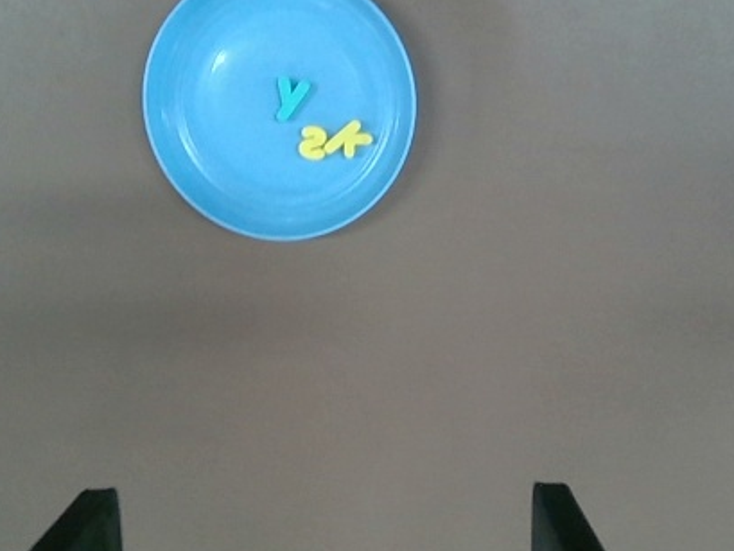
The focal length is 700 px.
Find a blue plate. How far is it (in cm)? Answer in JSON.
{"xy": [266, 22], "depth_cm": 50.6}
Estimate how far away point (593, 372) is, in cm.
56.6
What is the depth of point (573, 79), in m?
0.52
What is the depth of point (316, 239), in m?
0.55
